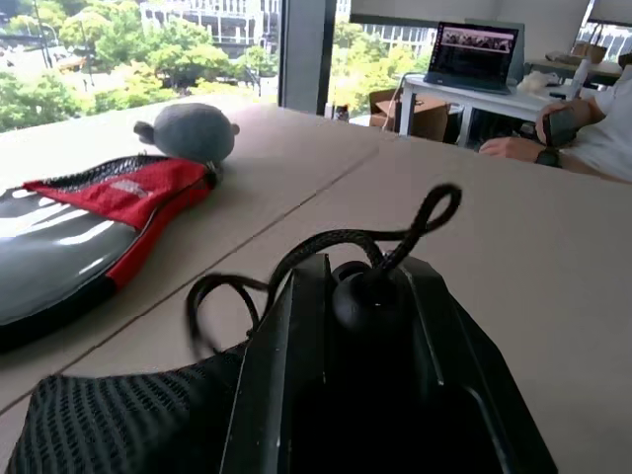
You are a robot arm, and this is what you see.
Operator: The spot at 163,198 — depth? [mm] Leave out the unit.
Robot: 317
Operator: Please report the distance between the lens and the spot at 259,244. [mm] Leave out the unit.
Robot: 311
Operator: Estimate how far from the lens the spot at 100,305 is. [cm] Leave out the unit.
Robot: 23.8
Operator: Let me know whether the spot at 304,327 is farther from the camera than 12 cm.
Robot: no
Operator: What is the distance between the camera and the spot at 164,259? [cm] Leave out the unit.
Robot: 28.3
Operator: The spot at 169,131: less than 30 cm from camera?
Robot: no
